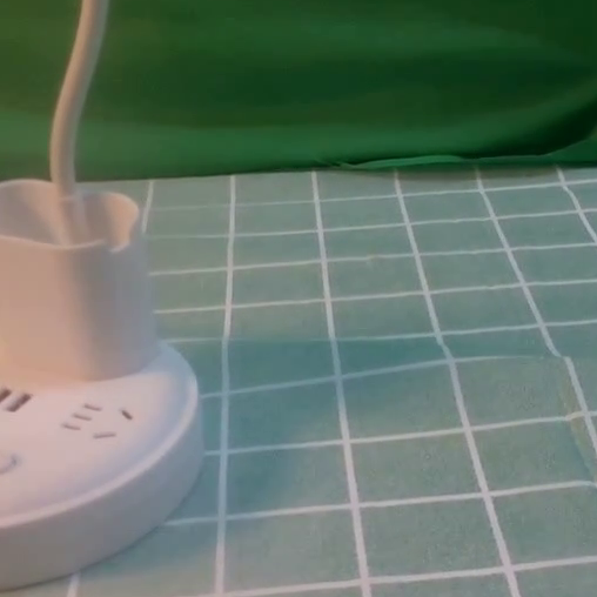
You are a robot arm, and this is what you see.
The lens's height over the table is 0.253 metres.
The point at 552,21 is 0.076 metres above the table.
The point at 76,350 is 0.043 metres above the table.
